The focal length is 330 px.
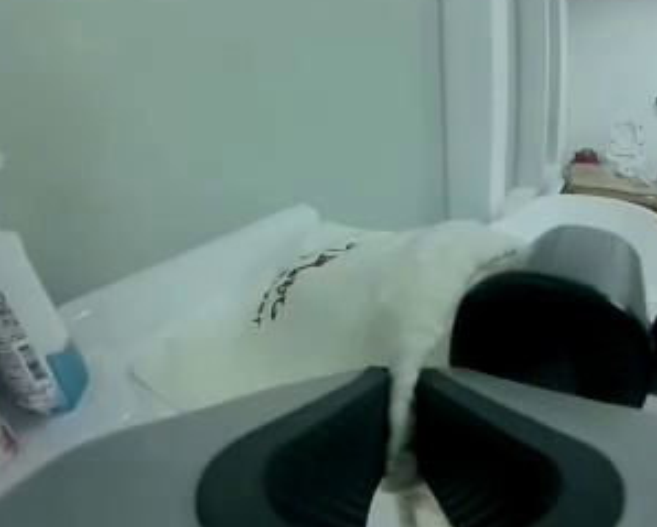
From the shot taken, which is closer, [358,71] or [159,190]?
[159,190]

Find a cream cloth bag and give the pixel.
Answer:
(356, 285)

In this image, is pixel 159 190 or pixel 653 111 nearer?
pixel 159 190

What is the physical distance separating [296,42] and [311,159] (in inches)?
8.63

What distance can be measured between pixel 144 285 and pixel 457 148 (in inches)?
40.92

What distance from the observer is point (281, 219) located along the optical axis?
42.1 cm

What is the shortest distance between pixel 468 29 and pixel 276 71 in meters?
0.76

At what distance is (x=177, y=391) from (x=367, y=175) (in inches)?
24.90

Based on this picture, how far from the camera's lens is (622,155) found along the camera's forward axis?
7.741 ft

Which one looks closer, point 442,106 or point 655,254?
point 655,254

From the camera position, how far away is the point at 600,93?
2.42m

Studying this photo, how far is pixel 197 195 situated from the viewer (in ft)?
1.56

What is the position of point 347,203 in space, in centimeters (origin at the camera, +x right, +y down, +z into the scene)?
(4.0, -13.1, 73.1)

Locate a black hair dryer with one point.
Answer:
[561,329]

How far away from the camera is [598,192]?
1.26m

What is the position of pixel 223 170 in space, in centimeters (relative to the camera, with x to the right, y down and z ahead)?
(-16.2, -13.7, 49.7)

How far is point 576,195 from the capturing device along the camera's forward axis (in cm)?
131.8

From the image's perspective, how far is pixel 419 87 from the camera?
33.39 inches

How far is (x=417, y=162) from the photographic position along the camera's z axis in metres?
0.93
